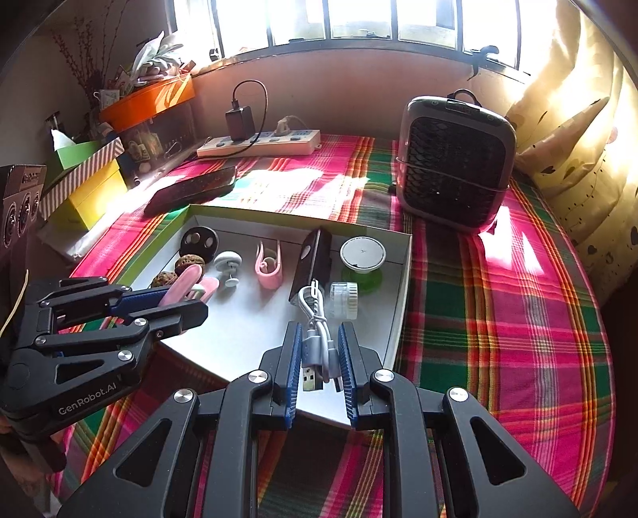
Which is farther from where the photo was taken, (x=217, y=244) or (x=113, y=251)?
(x=113, y=251)

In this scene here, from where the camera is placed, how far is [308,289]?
0.144 meters

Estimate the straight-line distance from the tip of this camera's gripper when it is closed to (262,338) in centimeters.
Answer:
6.4

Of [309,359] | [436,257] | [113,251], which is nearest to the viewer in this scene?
[309,359]

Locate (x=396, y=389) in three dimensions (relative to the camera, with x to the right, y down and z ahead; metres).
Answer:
(0.026, 0.040, 0.070)

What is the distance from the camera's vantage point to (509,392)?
0.122m

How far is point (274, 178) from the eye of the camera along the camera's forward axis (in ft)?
1.098

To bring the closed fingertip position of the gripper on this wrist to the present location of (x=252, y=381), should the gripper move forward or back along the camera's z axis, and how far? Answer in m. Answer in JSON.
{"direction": "back", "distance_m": 0.055}

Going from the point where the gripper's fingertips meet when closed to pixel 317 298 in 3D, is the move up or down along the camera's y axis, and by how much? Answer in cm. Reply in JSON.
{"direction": "up", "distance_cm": 1.9}

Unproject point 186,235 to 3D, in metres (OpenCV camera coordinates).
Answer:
(-0.138, -0.034, 0.232)

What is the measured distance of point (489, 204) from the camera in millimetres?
186

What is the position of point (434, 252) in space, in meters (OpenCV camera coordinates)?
(0.113, -0.014, 0.219)

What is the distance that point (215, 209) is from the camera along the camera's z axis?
0.793 ft

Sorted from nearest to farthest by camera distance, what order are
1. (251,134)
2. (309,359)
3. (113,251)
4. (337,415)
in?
(309,359)
(337,415)
(113,251)
(251,134)

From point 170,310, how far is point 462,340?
0.200 meters

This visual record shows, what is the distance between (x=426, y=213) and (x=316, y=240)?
0.418 feet

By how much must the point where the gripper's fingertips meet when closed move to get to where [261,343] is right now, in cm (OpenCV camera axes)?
(-4.2, 1.9, 4.3)

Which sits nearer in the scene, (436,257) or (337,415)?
(337,415)

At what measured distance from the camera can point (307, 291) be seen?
0.468ft

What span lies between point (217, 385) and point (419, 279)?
183mm

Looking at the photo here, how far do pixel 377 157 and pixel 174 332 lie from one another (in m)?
0.380

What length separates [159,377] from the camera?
15.5 cm

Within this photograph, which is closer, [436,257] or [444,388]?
[444,388]

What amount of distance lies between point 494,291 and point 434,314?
0.071 metres

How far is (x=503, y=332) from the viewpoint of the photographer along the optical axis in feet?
0.507

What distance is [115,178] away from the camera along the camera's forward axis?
0.381 m

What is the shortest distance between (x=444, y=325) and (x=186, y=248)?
0.250 meters
